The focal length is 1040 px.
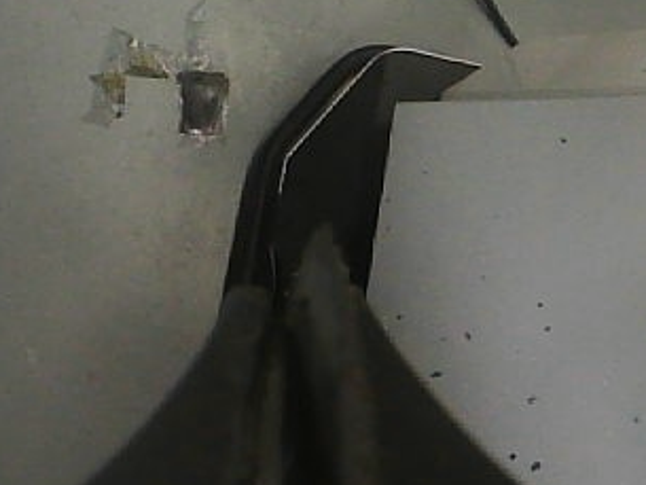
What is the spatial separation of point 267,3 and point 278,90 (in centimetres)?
9.6

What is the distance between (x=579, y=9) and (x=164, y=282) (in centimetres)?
57.8

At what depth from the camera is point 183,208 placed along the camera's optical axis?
1057mm

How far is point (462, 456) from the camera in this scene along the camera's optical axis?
80mm

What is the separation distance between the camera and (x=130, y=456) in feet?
0.26

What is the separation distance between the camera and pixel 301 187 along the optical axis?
3.346ft

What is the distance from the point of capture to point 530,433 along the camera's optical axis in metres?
0.65

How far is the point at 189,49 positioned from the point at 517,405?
0.57 metres

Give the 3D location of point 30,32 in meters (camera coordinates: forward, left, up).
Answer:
(1.031, 0.296, 0.211)

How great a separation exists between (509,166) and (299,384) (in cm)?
65.4

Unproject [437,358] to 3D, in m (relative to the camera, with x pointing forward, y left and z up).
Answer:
(0.769, -0.083, -0.083)

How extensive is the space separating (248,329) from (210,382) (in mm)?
14

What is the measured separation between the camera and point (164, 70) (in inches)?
41.88

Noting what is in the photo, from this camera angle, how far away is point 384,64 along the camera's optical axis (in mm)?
1009

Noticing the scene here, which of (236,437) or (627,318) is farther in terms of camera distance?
(627,318)

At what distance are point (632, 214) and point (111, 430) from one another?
23.35 inches

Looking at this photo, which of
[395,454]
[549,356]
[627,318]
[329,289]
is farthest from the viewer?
[549,356]

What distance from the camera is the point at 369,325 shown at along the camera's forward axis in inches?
4.27

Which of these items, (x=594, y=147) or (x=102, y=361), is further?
(x=102, y=361)

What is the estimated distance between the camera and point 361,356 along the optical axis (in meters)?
0.10

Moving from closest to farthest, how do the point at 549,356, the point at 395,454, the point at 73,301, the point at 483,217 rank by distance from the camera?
the point at 395,454 < the point at 549,356 < the point at 483,217 < the point at 73,301

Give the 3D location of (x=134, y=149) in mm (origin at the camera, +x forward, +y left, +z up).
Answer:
(1047, 192, 94)

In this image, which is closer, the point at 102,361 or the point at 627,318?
the point at 627,318
